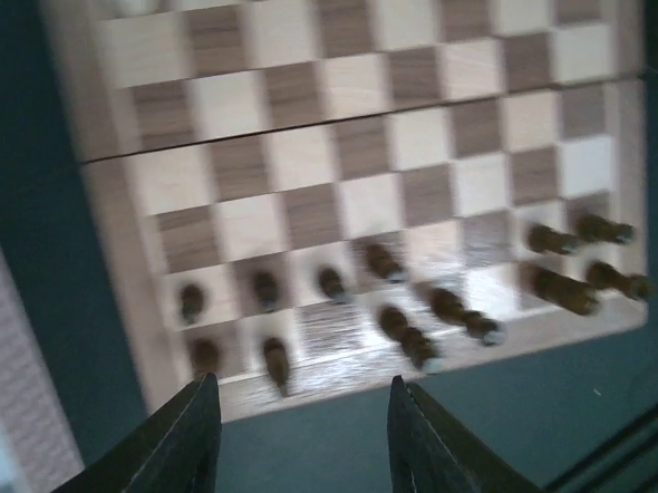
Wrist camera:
* **the dark brown wooden pawn at pixel x=594, y=228 fingertip range:** 213 mm
* **the tall glossy brown chessman at pixel x=448, y=308 fingertip range:** 149 mm
* **the small dark pawn at pixel x=381, y=263 fingertip range:** 127 mm
